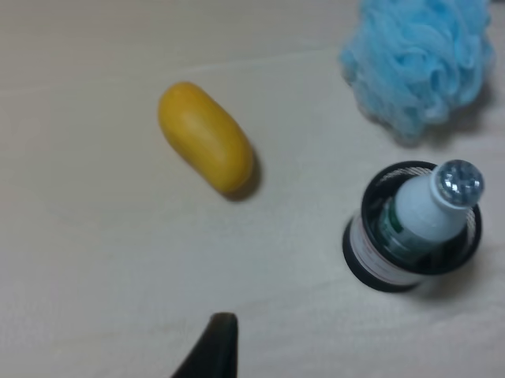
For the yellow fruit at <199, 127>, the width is 6 cm.
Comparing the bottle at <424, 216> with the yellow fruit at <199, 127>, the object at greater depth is the yellow fruit.
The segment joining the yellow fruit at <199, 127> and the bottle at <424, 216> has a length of 20 cm.
